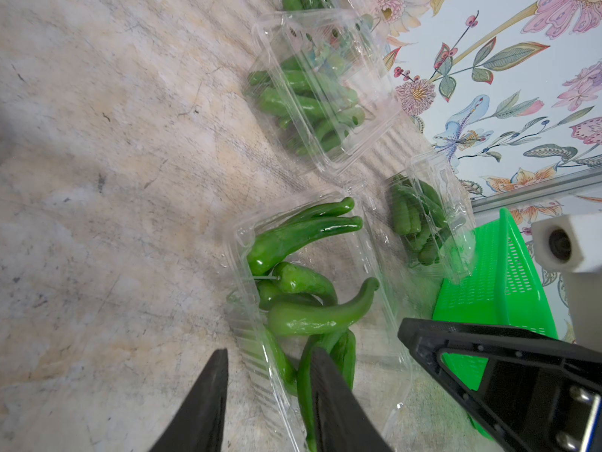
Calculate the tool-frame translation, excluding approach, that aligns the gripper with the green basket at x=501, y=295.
right by 28.2 centimetres, then down by 12.9 centimetres
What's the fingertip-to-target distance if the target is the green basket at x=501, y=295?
35.6 centimetres
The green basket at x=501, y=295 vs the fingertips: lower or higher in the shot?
higher
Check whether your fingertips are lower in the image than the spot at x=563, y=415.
no
